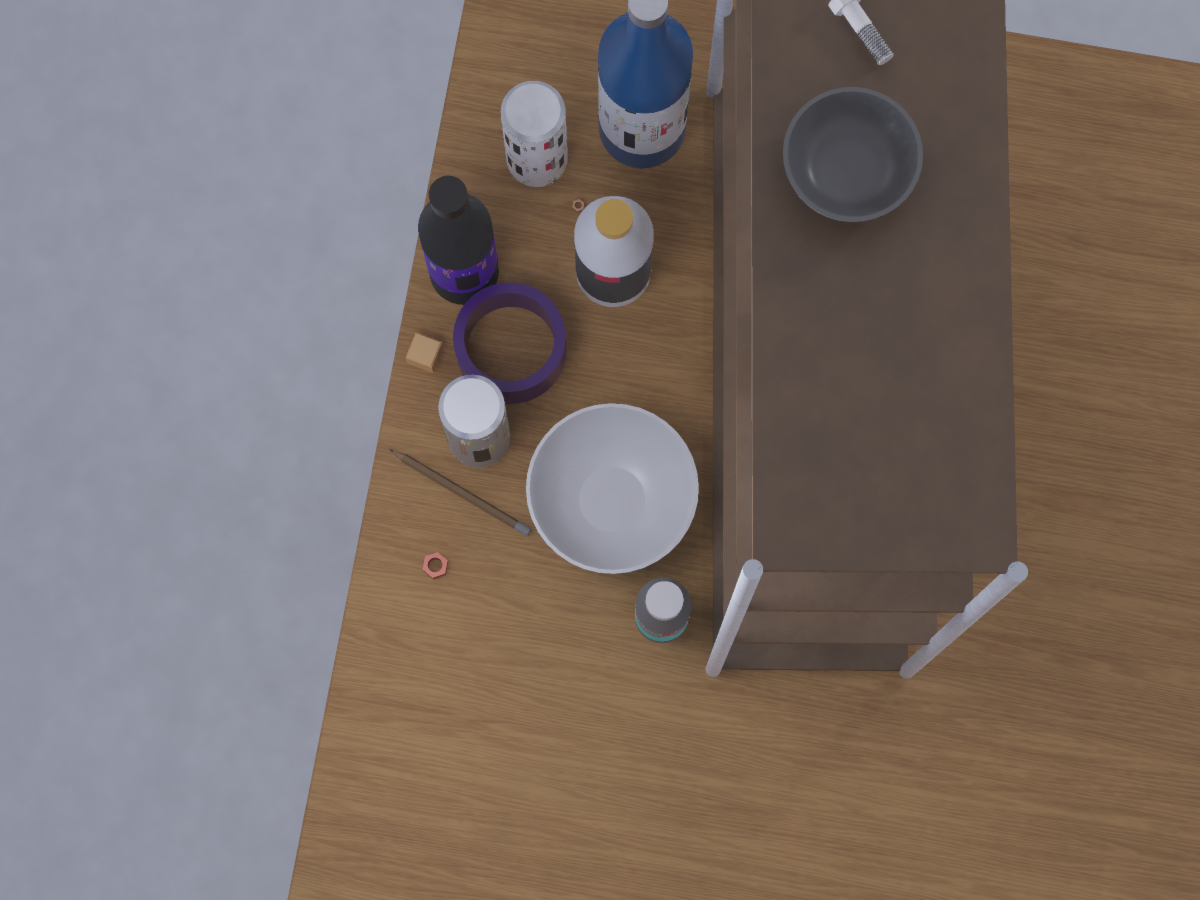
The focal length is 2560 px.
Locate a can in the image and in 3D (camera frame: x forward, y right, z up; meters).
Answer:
(475,420), at (2.048, -0.099, 0.024)

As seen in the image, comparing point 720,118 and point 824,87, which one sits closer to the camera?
point 824,87

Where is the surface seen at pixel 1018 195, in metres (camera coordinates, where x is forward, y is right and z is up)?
(2.221, 0.363, 0.220)

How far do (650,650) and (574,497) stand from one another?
0.14 metres

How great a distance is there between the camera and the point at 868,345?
5.236ft

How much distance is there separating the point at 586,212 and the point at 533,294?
0.10 metres

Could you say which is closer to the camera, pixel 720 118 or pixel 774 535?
pixel 774 535

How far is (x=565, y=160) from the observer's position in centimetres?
220.2

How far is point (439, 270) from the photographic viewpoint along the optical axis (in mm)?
2105

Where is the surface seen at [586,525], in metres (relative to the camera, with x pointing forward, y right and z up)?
(2.162, -0.011, -0.064)

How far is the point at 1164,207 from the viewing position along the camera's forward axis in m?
2.22

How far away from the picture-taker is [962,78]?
64.12 inches

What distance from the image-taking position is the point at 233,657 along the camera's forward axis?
3.08m

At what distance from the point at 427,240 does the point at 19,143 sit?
1.31 m

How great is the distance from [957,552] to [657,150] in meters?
0.71

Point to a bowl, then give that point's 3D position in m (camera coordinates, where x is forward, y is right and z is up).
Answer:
(612, 488), at (2.169, 0.011, -0.033)

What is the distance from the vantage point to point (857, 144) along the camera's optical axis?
1.62 meters

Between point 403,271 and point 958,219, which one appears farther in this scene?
point 403,271

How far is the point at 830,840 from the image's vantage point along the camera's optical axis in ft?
6.95
